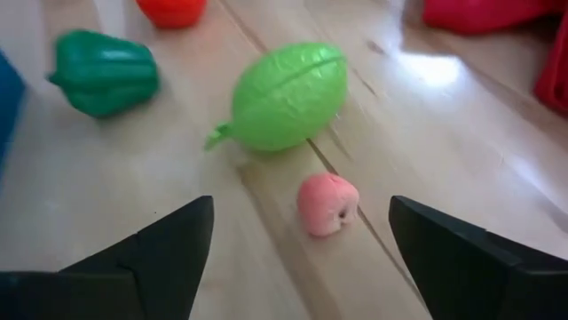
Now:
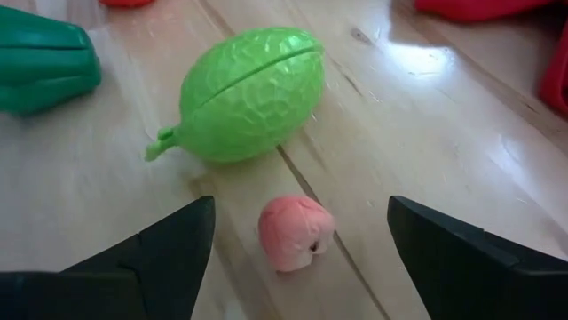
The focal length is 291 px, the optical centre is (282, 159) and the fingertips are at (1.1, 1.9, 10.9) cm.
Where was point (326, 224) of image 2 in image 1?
[353, 194]
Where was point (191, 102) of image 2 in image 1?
[245, 101]
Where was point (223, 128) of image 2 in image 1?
[270, 120]
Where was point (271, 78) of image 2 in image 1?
[307, 81]
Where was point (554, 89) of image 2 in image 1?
[547, 86]
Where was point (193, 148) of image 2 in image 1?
[244, 138]
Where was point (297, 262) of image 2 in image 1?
[329, 227]
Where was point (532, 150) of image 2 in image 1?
[529, 142]
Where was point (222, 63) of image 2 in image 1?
[268, 69]
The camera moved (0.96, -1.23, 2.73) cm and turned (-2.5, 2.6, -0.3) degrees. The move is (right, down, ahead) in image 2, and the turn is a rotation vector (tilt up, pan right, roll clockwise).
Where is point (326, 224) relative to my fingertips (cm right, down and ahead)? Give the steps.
In image 1: (353, 194)
Lens distortion: small
Without the rotation = (353, 194) rotated by (2.5, -2.6, 0.3) degrees = (339, 181)
Shift in y = 181 − 224 = -43 px
Pixels from centre = 181 − 159 = 22 px
Depth = (focal length × move down − pixels from centre × move ahead) ÷ shift = (291 × (-1.23) − 22 × 2.73) ÷ (-43) = (-357.93 − 60.06) ÷ (-43) = -417.99 ÷ (-43) = 9.7 cm
Right of the camera = (x − centre x) × depth ÷ focal length = (326 − 282) × 9.7 ÷ 291 = 1.5 cm
Down from the camera = (y − centre y) × depth ÷ focal length = (224 − 159) × 9.7 ÷ 291 = 2.2 cm
Offset = (right, down, depth) − fingertips = (1.5, 2.2, 9.7) − (1.1, 1.9, 10.9) = (0.4, 0.3, -1.2) cm
Between the fingers? yes
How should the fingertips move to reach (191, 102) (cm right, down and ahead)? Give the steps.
In image 1: (245, 101)
Lens distortion: small
Without the rotation = (245, 101) rotated by (2.5, -2.6, 0.3) degrees = (231, 87)
Shift in x = 231 − 191 = 40 px
Pixels from centre = 231 − 282 = -51 px
Depth = (focal length × move right − pixels from centre × move ahead) ÷ shift = (291 × 0.96 − (-51) × 2.73) ÷ 40 = (279.36 − (-139.23)) ÷ 40 = 418.59 ÷ 40 = 10.5 cm
Right of the camera = (x − centre x) × depth ÷ focal length = (191 − 282) × 10.5 ÷ 291 = -3.3 cm
Down from the camera = (y − centre y) × depth ÷ focal length = (102 − 159) × 10.5 ÷ 291 = -2.1 cm
Offset = (right, down, depth) − fingertips = (-3.3, -2.1, 10.5) − (1.1, 1.9, 10.9) = (-4.4, -4.0, -0.4) cm
Between the fingers? no
